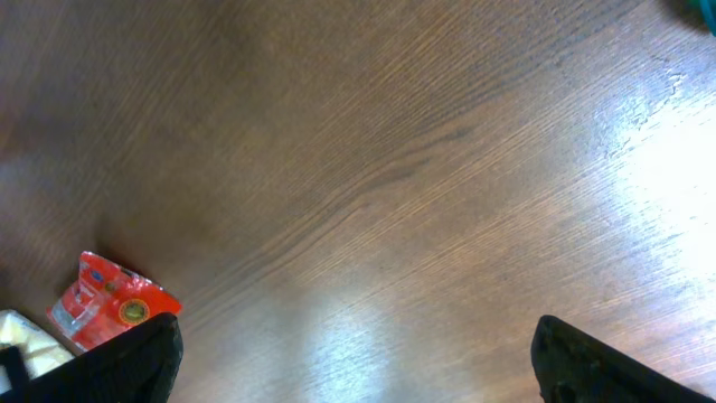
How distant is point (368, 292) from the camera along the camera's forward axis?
34.0 cm

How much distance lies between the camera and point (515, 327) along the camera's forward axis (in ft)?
1.055

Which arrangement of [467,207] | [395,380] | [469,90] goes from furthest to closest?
[395,380]
[467,207]
[469,90]

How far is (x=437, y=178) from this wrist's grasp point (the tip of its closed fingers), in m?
0.202

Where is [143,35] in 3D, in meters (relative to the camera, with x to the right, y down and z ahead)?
(-0.166, -0.129, 0.283)

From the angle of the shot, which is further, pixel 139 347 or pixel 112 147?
pixel 112 147

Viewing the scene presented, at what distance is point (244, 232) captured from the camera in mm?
342

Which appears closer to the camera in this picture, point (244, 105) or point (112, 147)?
point (244, 105)

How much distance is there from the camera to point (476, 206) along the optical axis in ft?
0.925

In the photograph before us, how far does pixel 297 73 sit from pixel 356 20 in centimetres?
5.7

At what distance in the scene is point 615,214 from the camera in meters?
0.262

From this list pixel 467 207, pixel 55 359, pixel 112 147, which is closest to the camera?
pixel 467 207

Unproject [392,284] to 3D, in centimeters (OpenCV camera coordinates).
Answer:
(3.4, 7.7, 33.1)

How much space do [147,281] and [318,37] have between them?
31.9 centimetres

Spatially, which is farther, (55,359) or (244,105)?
(55,359)

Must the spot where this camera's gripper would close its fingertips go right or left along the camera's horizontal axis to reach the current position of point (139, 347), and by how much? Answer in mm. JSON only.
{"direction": "left", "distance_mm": 46}

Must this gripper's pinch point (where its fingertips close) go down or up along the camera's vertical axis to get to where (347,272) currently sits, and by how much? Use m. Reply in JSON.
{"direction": "down", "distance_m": 0.032}

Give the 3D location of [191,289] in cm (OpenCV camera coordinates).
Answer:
(-17.6, 9.7, 39.1)

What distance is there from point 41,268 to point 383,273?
417 millimetres

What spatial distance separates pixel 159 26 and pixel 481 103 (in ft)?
0.817

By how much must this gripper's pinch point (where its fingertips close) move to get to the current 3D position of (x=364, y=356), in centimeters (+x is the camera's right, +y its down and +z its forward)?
(1.0, 12.8, 28.2)

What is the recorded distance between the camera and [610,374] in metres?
0.067

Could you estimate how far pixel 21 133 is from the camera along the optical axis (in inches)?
13.88

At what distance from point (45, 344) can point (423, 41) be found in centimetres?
60.1

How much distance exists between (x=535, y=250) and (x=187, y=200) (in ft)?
1.012

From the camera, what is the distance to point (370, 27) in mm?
246

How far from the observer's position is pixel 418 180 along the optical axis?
284mm
